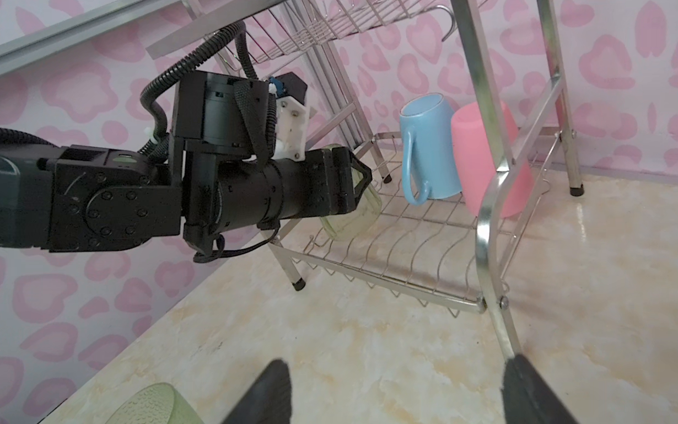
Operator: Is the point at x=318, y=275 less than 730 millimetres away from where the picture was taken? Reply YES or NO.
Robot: YES.
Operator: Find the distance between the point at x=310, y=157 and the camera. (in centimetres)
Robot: 39.0 centimetres.
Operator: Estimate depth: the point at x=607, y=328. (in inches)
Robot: 11.9 inches.
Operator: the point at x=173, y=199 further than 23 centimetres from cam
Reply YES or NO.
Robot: YES.
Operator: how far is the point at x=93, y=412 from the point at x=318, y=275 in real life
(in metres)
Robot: 0.324 metres.
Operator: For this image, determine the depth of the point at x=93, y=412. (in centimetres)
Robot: 55.8 centimetres.
